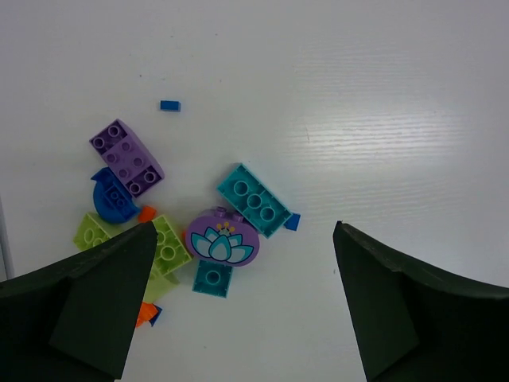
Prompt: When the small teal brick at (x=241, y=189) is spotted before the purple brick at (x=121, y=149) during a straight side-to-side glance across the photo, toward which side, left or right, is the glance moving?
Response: Left

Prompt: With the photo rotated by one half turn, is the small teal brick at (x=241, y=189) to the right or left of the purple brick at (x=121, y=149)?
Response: Left

